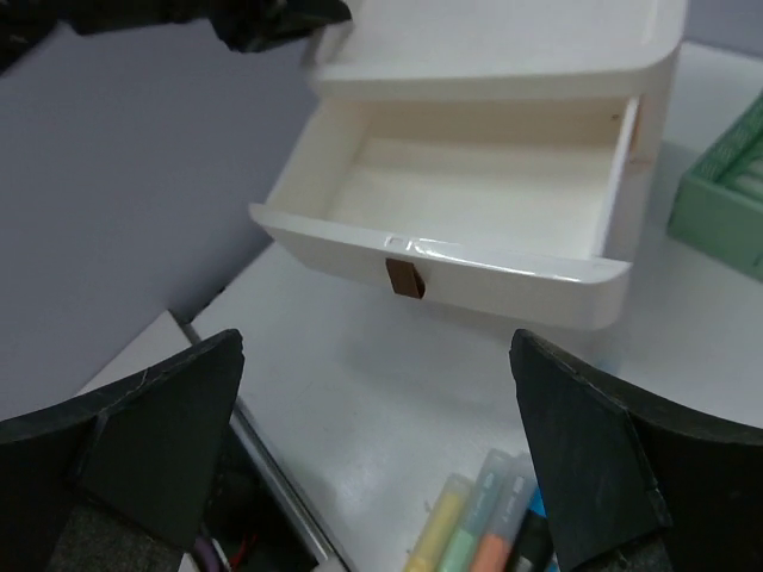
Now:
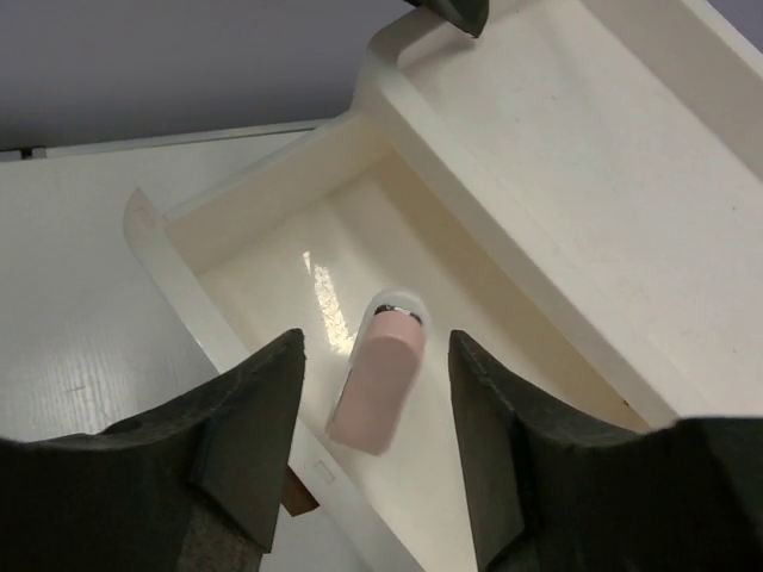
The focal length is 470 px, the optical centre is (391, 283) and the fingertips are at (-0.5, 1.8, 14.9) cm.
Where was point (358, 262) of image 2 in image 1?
[401, 181]
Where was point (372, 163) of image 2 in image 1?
[366, 128]
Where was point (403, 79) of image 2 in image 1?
[327, 65]
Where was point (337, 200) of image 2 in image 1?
[360, 159]
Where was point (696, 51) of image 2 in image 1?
out of view
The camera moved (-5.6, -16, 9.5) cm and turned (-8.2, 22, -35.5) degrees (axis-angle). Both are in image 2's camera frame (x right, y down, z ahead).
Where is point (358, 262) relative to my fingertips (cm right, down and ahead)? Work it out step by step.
Match in image 1: (401, 181)
Lens distortion: small
Corrected for the turn = (401, 181) rotated by (8.2, -22, 35.5) degrees = (308, 76)
Parallax in y = 76 - 262 = -186 px
Pixels from centre = 76 - 283 = -207 px
Depth = (focal length * move down - pixels from centre * move ahead) / parallax = (470 * (-16) - (-207) * 9.5) / (-186) = (-7520 - (-1966.5)) / (-186) = -5553.5 / (-186) = 29.9 cm
Right of the camera = (x - centre x) * depth / focal length = (358 - 391) * 29.9 / 470 = -2.1 cm
Down from the camera = (y - centre y) * depth / focal length = (262 - 283) * 29.9 / 470 = -1.3 cm
From the fingertips = (right, down, depth) - fingertips = (-2.1, -1.3, 29.9) - (-0.5, 1.8, 14.9) = (-1.6, -3.1, 15.0) cm
Would the fingertips close on that exact spot? no
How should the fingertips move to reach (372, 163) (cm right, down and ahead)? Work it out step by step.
Match in image 1: (366, 128)
Lens distortion: small
Corrected for the turn = (366, 128) rotated by (8.2, -22, 35.5) degrees = (311, 0)
Parallax in y = 0 - 163 = -163 px
Pixels from centre = 0 - 283 = -283 px
Depth = (focal length * move down - pixels from centre * move ahead) / parallax = (470 * (-16) - (-283) * 9.5) / (-163) = (-7520 - (-2688.5)) / (-163) = -4831.5 / (-163) = 29.6 cm
Right of the camera = (x - centre x) * depth / focal length = (372 - 391) * 29.6 / 470 = -1.2 cm
Down from the camera = (y - centre y) * depth / focal length = (163 - 283) * 29.6 / 470 = -7.6 cm
From the fingertips = (right, down, depth) - fingertips = (-1.2, -7.6, 29.6) - (-0.5, 1.8, 14.9) = (-0.7, -9.4, 14.7) cm
Would the fingertips close on that exact spot? no
